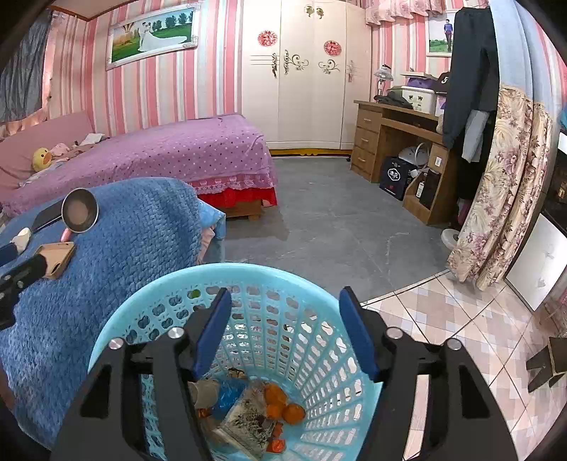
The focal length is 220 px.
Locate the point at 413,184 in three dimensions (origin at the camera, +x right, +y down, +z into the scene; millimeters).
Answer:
(975, -367, 1414)

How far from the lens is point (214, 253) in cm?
62.3

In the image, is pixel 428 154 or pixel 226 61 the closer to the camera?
pixel 428 154

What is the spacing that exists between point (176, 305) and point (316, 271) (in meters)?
0.77

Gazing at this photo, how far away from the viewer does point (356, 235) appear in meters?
1.17

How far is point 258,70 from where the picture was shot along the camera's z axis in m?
1.81

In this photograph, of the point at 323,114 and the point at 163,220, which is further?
the point at 323,114

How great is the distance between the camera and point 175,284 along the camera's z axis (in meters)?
0.21

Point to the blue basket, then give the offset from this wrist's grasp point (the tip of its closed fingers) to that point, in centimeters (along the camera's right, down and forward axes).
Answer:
(142, 304), offset (-14.9, 3.8, 5.5)

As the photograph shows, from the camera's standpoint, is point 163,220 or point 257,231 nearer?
point 163,220

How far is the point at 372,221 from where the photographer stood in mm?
1304

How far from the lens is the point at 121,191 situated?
36.8 cm

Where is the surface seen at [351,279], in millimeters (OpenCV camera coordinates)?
(290, 202, 893)

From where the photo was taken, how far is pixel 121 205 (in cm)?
32.8

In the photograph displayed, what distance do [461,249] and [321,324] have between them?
95.1 cm

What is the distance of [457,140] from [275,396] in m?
1.40

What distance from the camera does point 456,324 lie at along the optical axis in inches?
25.45

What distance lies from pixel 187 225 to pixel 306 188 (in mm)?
1364
